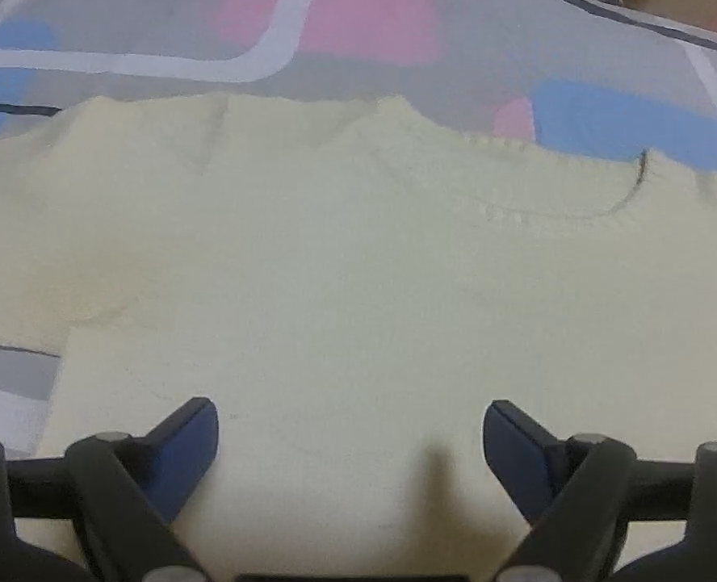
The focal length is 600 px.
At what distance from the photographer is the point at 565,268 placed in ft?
0.86

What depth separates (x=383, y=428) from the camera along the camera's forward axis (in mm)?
207

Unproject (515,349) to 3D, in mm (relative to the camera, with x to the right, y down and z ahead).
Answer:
(61, 23, 231)

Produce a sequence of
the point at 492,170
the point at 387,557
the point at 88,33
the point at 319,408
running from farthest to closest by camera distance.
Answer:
the point at 88,33 > the point at 492,170 > the point at 319,408 > the point at 387,557

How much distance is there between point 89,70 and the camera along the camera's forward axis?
33.5cm

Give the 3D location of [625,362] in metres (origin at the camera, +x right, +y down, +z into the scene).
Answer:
(0.109, 0.030, 0.232)

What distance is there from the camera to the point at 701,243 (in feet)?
0.92

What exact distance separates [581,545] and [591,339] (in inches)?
7.11

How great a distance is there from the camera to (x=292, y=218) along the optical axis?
26.4 centimetres

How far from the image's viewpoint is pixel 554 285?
0.25 meters

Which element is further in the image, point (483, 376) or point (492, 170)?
point (492, 170)

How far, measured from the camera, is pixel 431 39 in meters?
0.39

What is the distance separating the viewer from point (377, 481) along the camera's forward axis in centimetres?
19.5

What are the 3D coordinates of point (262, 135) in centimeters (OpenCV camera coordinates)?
(-4.9, -7.9, 29.9)

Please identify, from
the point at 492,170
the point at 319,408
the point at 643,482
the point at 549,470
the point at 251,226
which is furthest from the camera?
the point at 492,170

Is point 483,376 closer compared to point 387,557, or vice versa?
point 387,557

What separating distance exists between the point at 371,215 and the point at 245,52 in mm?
166

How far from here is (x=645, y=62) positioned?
1.358ft

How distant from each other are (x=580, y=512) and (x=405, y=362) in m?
0.14

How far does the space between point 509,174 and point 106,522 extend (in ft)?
0.89

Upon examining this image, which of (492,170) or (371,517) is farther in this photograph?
(492,170)

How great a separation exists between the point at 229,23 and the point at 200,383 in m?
0.28
